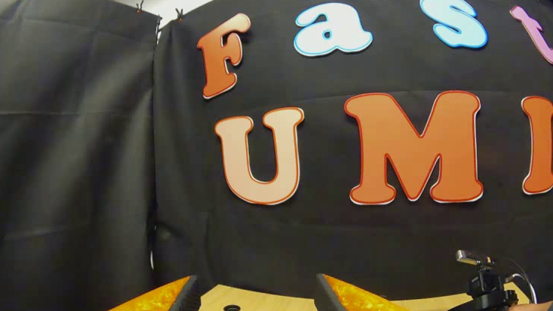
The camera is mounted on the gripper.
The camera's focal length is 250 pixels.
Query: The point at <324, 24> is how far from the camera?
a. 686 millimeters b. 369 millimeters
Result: a
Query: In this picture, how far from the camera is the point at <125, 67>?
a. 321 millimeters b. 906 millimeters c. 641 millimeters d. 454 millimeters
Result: b
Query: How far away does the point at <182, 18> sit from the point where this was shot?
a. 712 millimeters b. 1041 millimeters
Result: b
